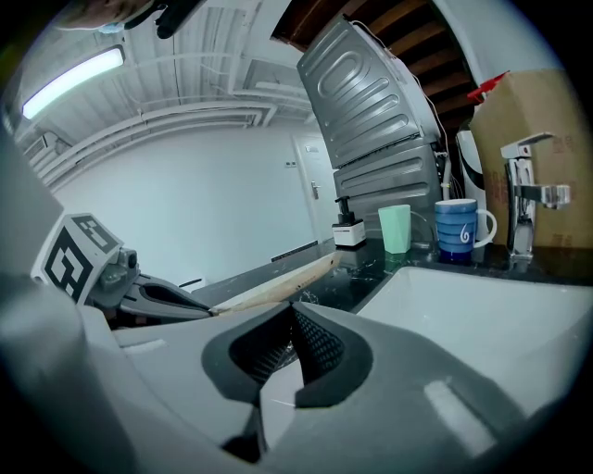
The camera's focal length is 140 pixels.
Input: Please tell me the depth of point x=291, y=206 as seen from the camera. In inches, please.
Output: 87.2 in
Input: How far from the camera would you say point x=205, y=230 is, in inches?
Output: 65.4 in
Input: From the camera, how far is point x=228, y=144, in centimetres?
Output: 173.7 cm
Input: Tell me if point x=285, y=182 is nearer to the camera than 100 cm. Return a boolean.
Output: false
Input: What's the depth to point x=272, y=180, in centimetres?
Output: 206.5 cm
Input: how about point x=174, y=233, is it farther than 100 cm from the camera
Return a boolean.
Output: true
